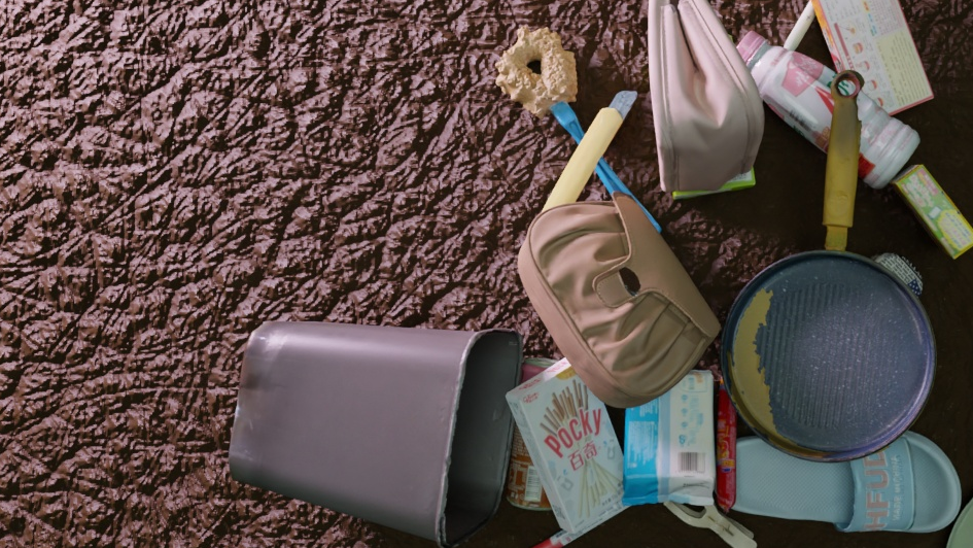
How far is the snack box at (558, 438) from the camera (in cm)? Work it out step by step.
Edges: (538, 373), (606, 521)
Actual size parallel to the image plane ≈ 15.9 cm
Size in pixels = √((606 - 538)² + (521 - 373)²) = 163 px
Focal length ≈ 940 px
Depth = focal length · actual size / size in pixels = 940 · 15.9 / 163 = 91.7 cm
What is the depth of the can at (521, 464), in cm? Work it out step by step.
Edges: (534, 357), (529, 510)
Actual size parallel to the image plane ≈ 15.5 cm
Size in pixels = √((534 - 529)² + (510 - 357)²) = 153 px
Depth = focal length · actual size / size in pixels = 940 · 15.5 / 153 = 95.2 cm
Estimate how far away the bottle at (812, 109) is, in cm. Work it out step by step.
Edges: (738, 43), (904, 166)
Actual size parallel to the image plane ≈ 20.3 cm
Size in pixels = √((904 - 738)² + (166 - 43)²) = 207 px
Depth = focal length · actual size / size in pixels = 940 · 20.3 / 207 = 92.2 cm
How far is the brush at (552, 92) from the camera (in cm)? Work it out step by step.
Edges: (497, 74), (661, 231)
Actual size parallel to the image plane ≈ 23.3 cm
Size in pixels = √((661 - 497)² + (231 - 74)²) = 227 px
Depth = focal length · actual size / size in pixels = 940 · 23.3 / 227 = 96.5 cm
